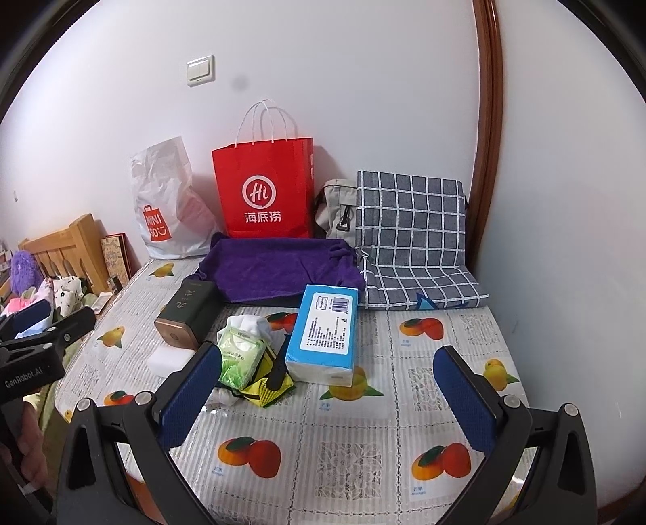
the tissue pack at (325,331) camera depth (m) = 0.34
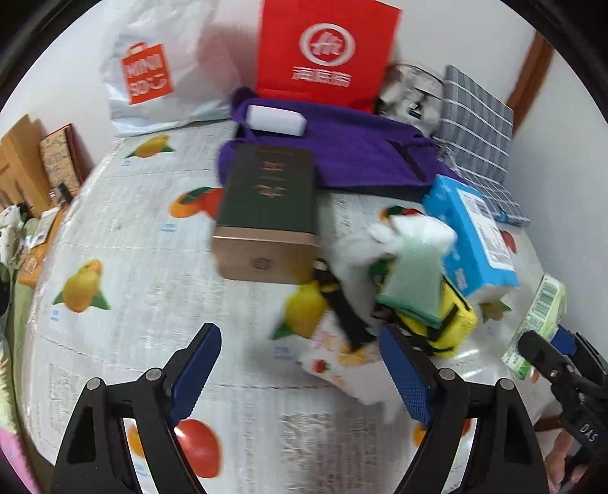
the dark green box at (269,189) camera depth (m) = 0.18
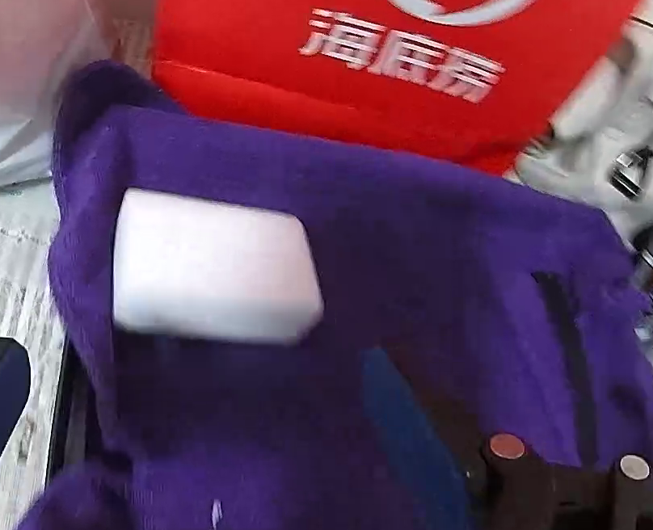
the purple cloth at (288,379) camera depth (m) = 0.22
